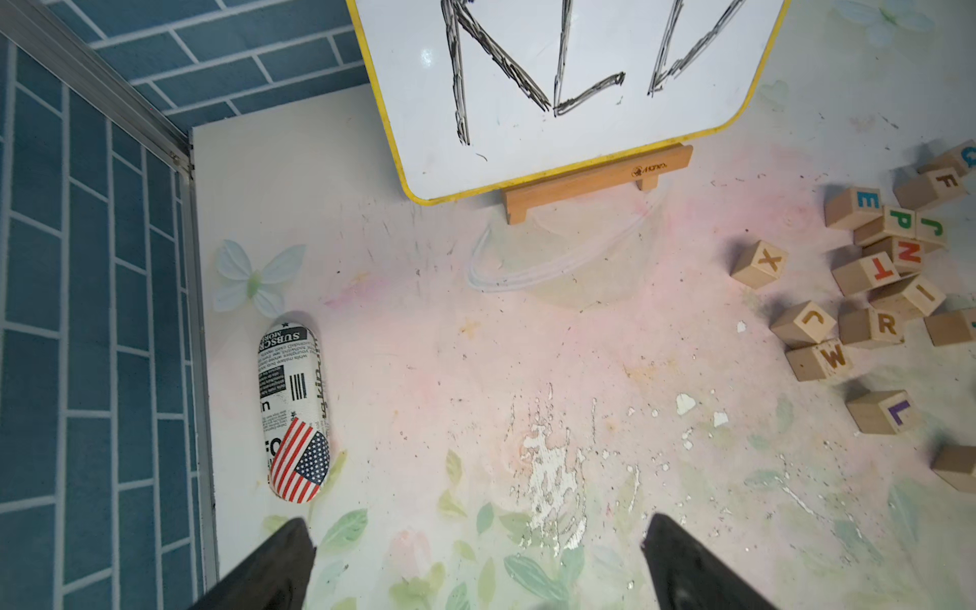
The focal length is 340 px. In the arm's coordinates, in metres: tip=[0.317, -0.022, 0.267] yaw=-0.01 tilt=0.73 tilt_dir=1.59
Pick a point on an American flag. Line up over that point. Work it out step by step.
American flag: pixel (300, 464)
Going straight down, the gripper lands at: (485, 452)
Gap right in the image ≈ -0.169 m
Gap up in the image ≈ -0.008 m
Image right, in the arm's axes = (cos(yaw), sin(yaw)) = (cos(-0.01), sin(-0.01)) = (1.000, -0.010)
Image up, in the arm's axes = (-sin(yaw), cos(yaw)) = (0.010, 1.000)
Move = gap right × image right + gap up × image up = -0.169 × (1.000, -0.010) + (-0.008) × (0.010, 1.000) = (-0.169, -0.006) m
New position = tip + move = (0.317, -0.022) + (-0.169, -0.006) = (0.148, -0.028) m
Length of the move = √((-0.169)² + (-0.006)²) = 0.169 m
Lined up to begin with (within 0.02 m)? 0.169 ≥ 0.02, so no
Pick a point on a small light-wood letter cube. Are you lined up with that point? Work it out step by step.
Small light-wood letter cube: pixel (804, 325)
Going straight down, the gripper lands at: (485, 452)
Gap right in the image ≈ 0.307 m
Gap up in the image ≈ 0.110 m
Image right, in the arm's axes = (cos(yaw), sin(yaw)) = (cos(-0.01), sin(-0.01)) = (1.000, -0.010)
Image up, in the arm's axes = (-sin(yaw), cos(yaw)) = (0.010, 1.000)
Move = gap right × image right + gap up × image up = 0.307 × (1.000, -0.010) + 0.110 × (0.010, 1.000) = (0.308, 0.107) m
New position = tip + move = (0.317, -0.022) + (0.308, 0.107) = (0.625, 0.085) m
Length of the move = √(0.308² + 0.107²) = 0.326 m
Lined up (within 0.02 m)? 0.326 ≥ 0.02, so no
